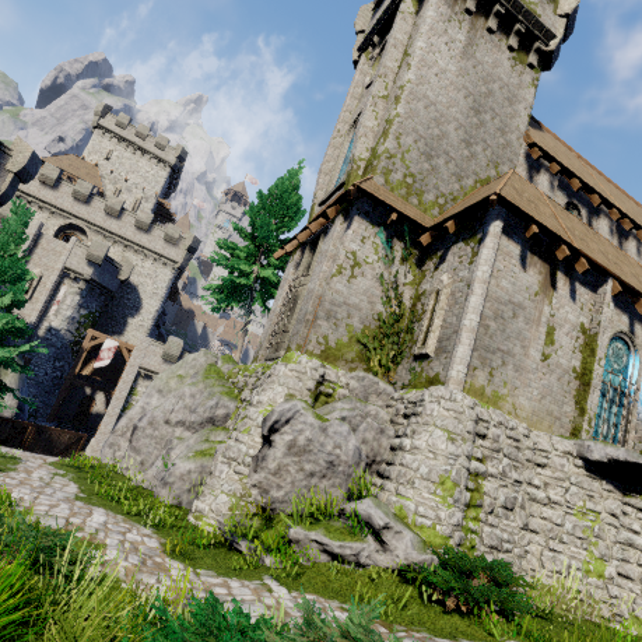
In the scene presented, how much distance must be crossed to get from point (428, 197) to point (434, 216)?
678 mm

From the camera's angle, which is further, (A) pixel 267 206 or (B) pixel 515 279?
(A) pixel 267 206

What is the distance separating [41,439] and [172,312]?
6148 cm

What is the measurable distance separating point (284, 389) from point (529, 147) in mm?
14633

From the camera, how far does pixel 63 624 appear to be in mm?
3650

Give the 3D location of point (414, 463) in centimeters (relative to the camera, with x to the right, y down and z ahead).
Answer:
(215, 330, 1011)

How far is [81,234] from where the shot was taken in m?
44.7

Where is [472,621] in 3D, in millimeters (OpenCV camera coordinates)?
(2477, 4944, 7054)

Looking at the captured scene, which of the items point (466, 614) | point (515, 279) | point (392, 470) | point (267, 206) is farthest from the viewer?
point (267, 206)

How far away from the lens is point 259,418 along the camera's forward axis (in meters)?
11.6

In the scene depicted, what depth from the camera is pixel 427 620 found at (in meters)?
7.04

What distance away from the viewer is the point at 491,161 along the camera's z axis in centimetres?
1805

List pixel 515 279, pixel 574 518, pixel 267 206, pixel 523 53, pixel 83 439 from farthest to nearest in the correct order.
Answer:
pixel 267 206, pixel 83 439, pixel 523 53, pixel 515 279, pixel 574 518

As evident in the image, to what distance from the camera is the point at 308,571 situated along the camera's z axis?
8117 mm

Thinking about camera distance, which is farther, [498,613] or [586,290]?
[586,290]

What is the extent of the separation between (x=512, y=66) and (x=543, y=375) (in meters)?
13.7

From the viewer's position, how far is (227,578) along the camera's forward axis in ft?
23.4

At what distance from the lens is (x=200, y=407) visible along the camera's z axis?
1512 cm

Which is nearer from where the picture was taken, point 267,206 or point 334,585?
point 334,585

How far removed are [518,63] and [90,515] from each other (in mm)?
22303

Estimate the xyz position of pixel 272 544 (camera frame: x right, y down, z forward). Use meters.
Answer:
(-0.98, 4.47, 8.65)

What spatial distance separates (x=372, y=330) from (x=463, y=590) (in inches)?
333

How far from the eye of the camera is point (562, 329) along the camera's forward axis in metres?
14.0
